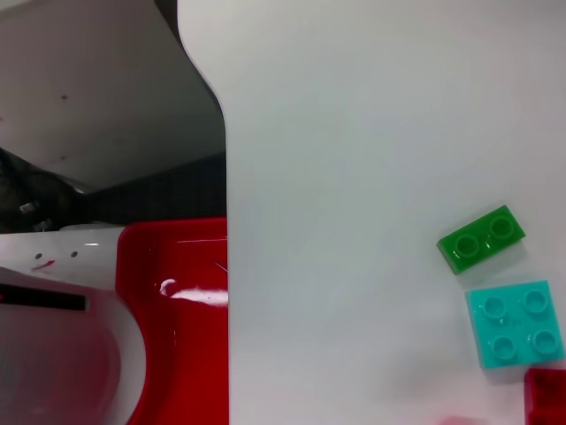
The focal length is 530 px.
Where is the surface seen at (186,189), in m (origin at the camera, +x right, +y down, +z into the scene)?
(-0.187, -0.048, 0.983)

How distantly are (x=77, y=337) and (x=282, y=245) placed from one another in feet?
1.444

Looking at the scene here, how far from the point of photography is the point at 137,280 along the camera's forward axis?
0.724m

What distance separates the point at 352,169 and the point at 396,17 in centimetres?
7.9

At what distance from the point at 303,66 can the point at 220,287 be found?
514 mm

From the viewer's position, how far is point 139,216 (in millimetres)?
988

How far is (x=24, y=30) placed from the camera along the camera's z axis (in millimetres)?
554

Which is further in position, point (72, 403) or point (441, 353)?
point (72, 403)

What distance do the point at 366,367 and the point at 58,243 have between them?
2.194 ft

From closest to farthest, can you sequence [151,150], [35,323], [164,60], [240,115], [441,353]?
1. [441,353]
2. [240,115]
3. [35,323]
4. [164,60]
5. [151,150]

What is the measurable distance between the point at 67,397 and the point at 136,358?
11.4cm

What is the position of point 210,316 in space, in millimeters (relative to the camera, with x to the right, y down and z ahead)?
(-105, 137, 731)

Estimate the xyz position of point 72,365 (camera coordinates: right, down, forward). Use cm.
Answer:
(-23.5, 16.3, 59.2)

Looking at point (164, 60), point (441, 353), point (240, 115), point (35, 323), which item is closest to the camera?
point (441, 353)

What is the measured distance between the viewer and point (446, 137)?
9.68 inches

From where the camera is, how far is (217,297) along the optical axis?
73.5 centimetres

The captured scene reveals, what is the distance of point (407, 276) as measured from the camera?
235mm

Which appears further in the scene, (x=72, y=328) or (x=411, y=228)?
(x=72, y=328)

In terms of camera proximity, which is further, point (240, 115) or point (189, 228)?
point (189, 228)

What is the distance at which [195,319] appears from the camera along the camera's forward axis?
2.406 ft

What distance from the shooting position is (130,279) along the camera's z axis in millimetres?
711

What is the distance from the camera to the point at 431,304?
231mm

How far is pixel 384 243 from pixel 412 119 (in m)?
0.060
